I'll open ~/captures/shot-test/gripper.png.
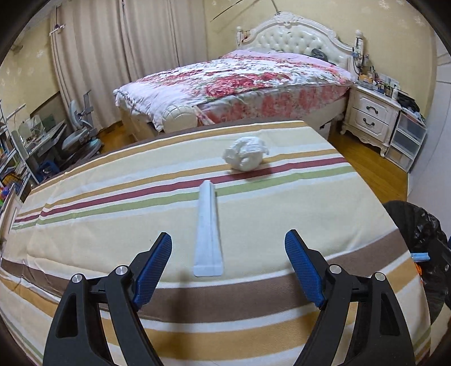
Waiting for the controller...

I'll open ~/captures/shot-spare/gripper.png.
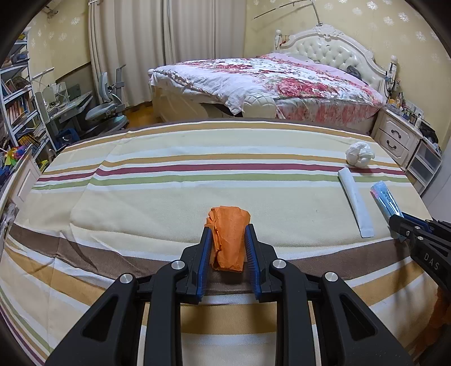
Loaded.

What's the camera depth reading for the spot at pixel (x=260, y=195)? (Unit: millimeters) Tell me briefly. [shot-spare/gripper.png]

The camera is separated from the spot at pixel (x=260, y=195) by 173mm.

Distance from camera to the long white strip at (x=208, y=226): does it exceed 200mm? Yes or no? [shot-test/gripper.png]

no

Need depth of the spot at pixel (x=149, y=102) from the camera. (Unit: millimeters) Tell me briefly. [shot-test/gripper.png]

Along the camera's viewing axis, the spot at pixel (x=149, y=102) is 522mm out.

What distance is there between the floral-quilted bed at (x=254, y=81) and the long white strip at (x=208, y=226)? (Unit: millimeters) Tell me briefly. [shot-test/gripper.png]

The distance from the floral-quilted bed at (x=254, y=81) to the long white strip at (x=208, y=226) is 633mm.

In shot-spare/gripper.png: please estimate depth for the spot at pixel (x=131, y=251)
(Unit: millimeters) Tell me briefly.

The estimated depth of the spot at pixel (x=131, y=251) from the camera is 128mm.

